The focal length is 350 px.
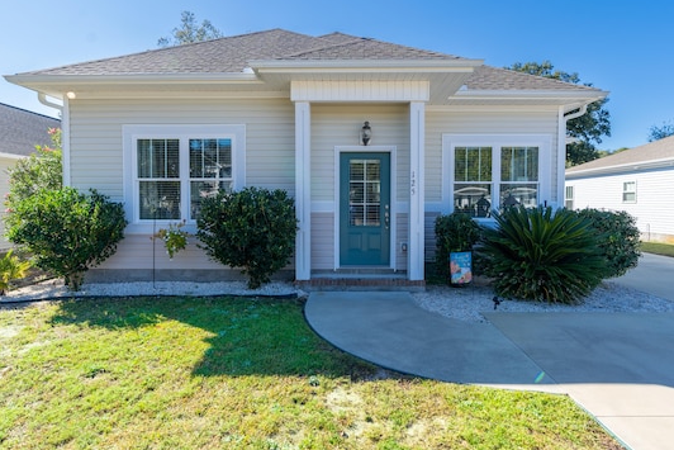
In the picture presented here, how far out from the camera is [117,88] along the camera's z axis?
234 inches

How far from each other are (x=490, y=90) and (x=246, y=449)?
6.30m

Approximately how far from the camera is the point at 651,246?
11985 millimetres

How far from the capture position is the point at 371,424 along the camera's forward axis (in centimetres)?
248

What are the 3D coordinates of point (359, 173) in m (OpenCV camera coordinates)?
(0.42, -0.98, 6.42)

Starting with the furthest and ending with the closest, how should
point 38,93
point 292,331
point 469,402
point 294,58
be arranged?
point 38,93 → point 294,58 → point 292,331 → point 469,402

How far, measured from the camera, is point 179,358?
3.50 meters

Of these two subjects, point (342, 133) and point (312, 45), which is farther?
point (312, 45)

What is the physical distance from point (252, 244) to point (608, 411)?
4583 millimetres

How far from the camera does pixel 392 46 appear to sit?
5.76 meters

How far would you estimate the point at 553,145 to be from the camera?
657 cm

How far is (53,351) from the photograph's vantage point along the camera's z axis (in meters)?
3.69

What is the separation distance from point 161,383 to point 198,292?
291 centimetres

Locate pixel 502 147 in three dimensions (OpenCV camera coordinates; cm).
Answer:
(321, -151, 664)

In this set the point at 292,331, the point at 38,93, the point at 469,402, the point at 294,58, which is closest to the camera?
the point at 469,402

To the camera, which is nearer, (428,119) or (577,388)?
(577,388)

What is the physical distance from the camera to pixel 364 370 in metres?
3.23

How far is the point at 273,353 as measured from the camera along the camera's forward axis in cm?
359

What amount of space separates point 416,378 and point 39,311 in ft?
17.4

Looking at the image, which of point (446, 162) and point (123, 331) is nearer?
point (123, 331)

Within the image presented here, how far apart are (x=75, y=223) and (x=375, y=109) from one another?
17.2 ft

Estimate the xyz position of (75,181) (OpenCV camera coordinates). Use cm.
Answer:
(-479, -80, 642)

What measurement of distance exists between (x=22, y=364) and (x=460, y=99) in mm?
6954
